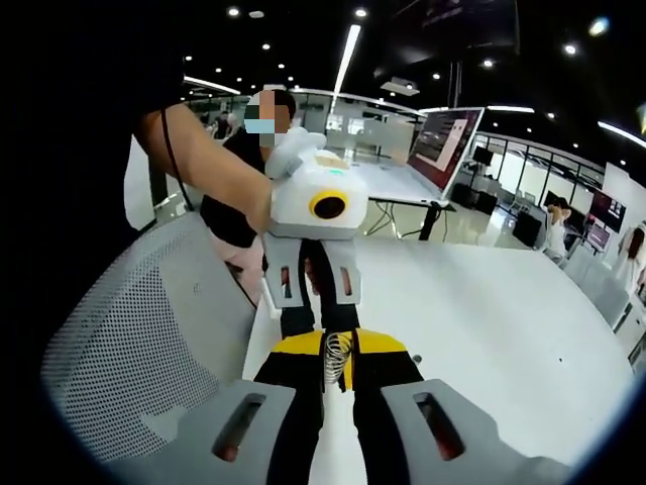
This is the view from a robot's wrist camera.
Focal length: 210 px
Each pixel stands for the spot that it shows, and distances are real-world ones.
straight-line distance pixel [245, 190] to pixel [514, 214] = 572 cm
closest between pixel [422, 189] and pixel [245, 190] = pixel [245, 190]
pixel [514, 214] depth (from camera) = 375 cm
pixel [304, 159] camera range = 15 cm
